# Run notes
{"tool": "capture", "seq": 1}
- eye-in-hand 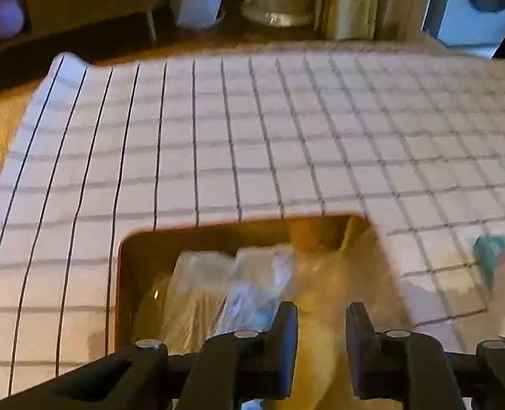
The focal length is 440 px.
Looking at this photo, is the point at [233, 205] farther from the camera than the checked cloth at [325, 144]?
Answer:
no
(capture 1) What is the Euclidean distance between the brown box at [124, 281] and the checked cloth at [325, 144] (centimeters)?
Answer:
26.3 centimeters
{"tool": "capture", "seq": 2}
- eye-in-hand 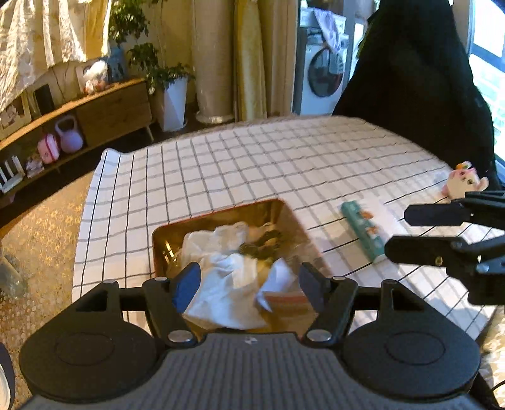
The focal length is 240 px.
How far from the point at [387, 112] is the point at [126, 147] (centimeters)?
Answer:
156.0 centimeters
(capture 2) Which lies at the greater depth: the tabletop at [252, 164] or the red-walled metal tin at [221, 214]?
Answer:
the tabletop
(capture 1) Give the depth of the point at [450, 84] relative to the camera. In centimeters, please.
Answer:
57.4 centimeters
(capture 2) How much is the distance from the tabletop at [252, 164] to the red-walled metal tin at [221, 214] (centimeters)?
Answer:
20.9 centimeters
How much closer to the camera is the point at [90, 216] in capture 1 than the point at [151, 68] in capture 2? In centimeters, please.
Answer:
95.3 centimeters
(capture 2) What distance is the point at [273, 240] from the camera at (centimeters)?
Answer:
29.4 centimeters
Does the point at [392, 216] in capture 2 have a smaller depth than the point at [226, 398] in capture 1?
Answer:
no
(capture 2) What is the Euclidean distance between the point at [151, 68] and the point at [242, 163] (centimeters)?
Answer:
140.7 centimeters
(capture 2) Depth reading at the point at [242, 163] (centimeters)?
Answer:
49.2 centimeters
